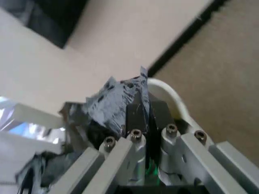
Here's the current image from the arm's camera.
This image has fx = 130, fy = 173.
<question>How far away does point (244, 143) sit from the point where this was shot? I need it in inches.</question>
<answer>13.7 inches.</answer>
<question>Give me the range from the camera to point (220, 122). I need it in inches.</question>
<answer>15.7 inches.</answer>
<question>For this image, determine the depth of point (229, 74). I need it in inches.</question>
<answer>16.3 inches.</answer>
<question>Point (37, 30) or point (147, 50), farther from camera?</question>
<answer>Point (147, 50).</answer>
